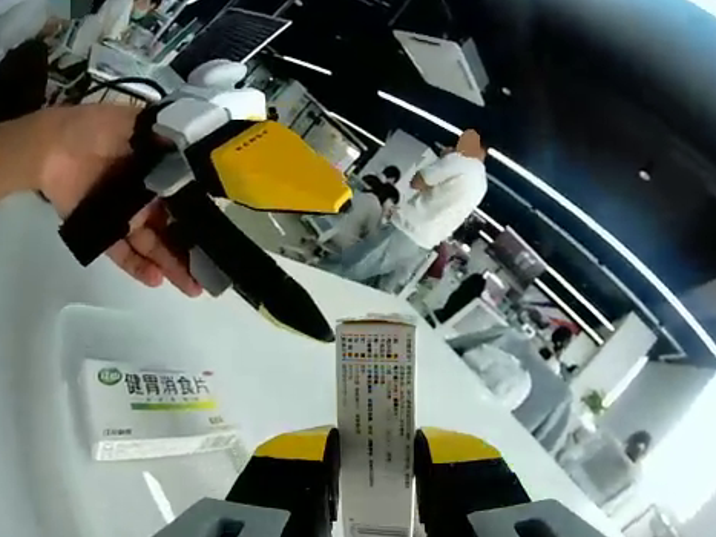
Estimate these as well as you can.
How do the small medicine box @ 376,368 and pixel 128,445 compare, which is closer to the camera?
The small medicine box @ 376,368.

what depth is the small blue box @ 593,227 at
I can't tell, because I don't see any small blue box.

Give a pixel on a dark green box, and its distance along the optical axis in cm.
I don't see the dark green box anywhere in the frame.

